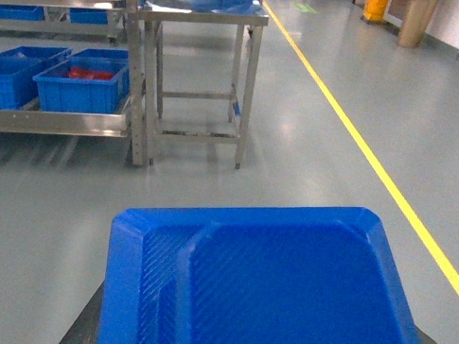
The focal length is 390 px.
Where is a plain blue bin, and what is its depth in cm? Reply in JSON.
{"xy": [62, 94], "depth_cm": 166.5}
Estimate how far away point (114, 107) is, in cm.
172.9
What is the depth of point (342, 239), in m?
0.07
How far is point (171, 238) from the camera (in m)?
0.07
